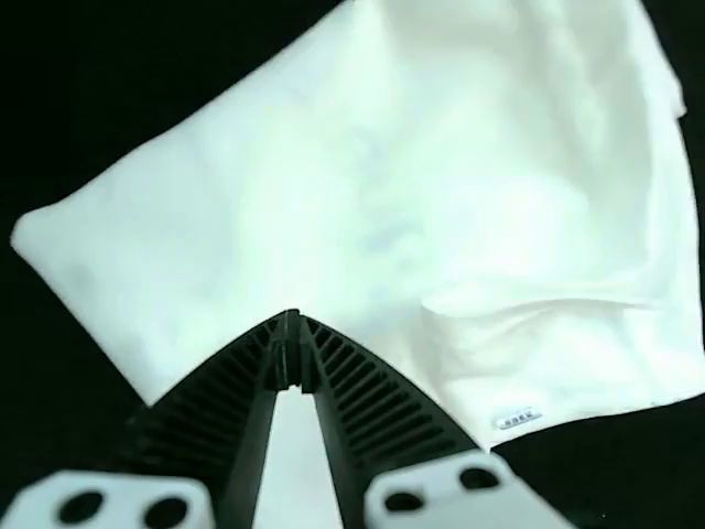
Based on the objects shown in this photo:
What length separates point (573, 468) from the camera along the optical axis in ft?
0.655

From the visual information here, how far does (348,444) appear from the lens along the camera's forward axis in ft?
0.292

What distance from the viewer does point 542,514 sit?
2.86 inches

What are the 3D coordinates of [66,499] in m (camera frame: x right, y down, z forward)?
(-0.039, 0.034, 0.071)

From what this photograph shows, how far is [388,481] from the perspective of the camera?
78mm

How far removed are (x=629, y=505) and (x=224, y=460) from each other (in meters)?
0.194

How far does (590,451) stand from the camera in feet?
0.648

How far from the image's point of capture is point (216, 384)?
0.099m

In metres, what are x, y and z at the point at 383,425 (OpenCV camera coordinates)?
(0.008, 0.031, 0.093)

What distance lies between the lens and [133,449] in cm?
8.5

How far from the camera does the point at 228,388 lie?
0.099 m

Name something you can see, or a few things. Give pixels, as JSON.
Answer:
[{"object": "white shirt", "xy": [419, 198]}]
